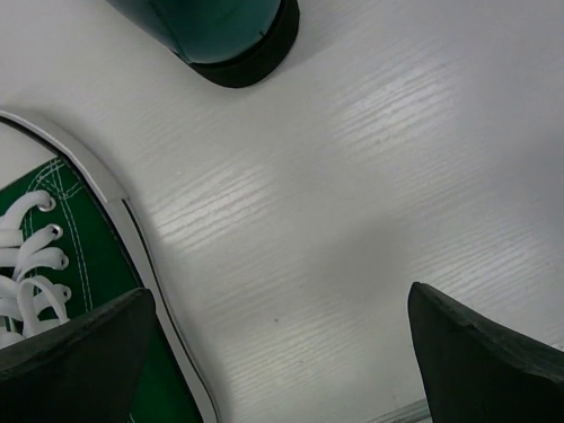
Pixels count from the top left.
Figure out the distance from the fingertips to the green canvas sneaker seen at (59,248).
=> about 0.155 m
